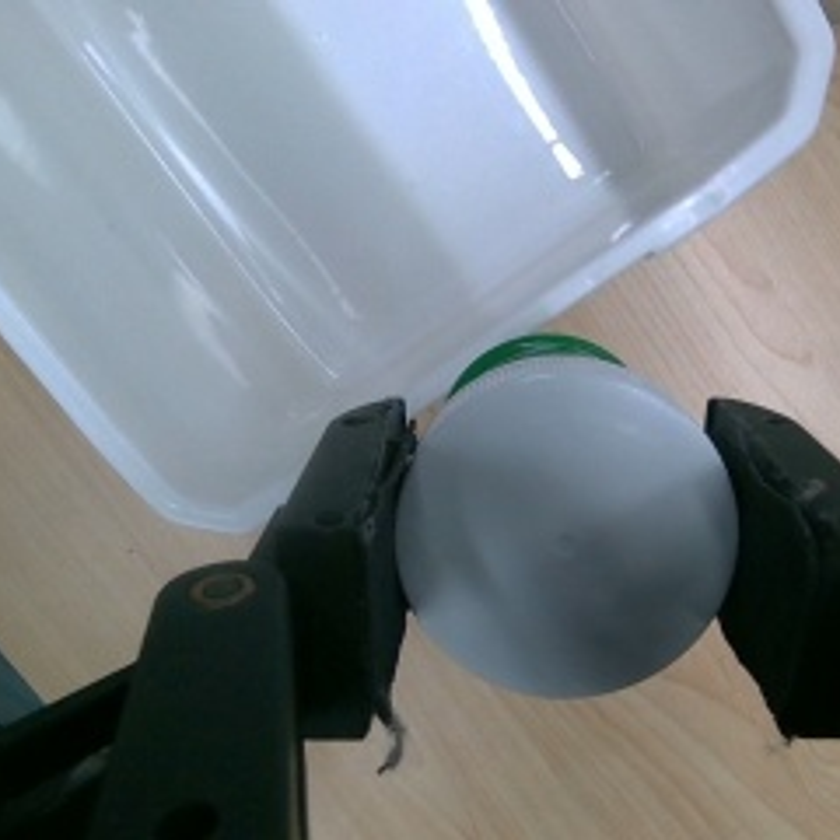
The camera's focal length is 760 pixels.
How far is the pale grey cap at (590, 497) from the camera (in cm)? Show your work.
Physical size ~ 3.9 cm
Edge pixels: (464, 666), (665, 398)
Size in pixels = sqrt((665 - 464)**2 + (666 - 398)**2) = 335 px
Depth = focal length * physical size / size in pixels = 760 * 3.9 / 335 = 8.8 cm
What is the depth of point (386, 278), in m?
0.28
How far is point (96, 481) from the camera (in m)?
0.31
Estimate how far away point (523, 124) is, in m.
0.27
